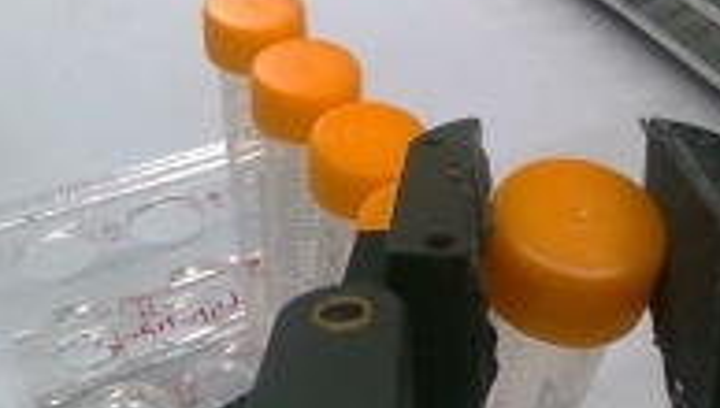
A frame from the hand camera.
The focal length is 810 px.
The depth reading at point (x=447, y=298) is 80 millimetres.
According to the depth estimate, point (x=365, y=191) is 133 millimetres from the camera.
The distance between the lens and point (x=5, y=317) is 174 millimetres.
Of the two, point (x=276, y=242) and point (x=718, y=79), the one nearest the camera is point (x=276, y=242).
